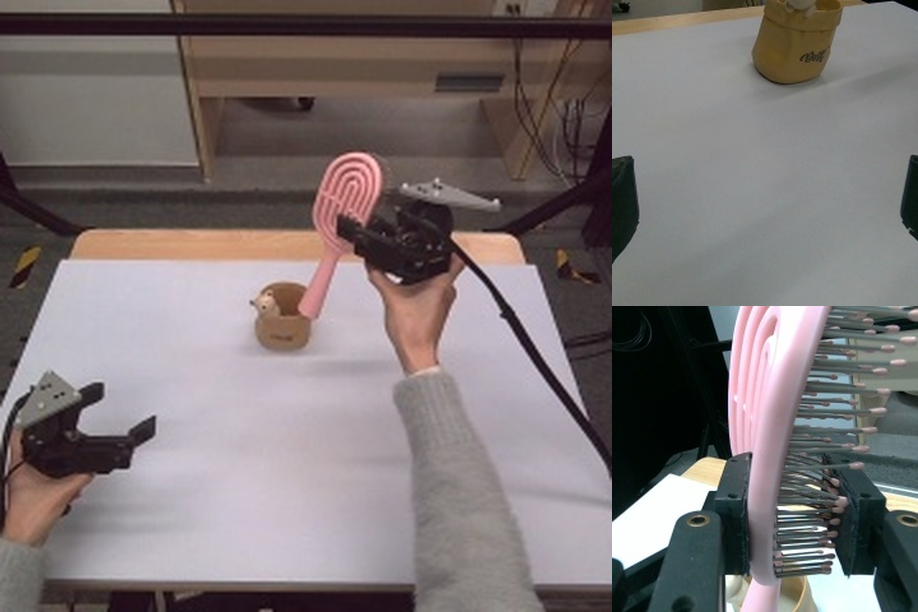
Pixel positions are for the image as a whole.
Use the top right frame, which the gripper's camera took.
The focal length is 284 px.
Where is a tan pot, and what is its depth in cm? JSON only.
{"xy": [797, 38], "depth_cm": 27.2}
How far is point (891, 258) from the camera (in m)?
0.174
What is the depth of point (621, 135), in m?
0.224
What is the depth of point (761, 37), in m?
0.299
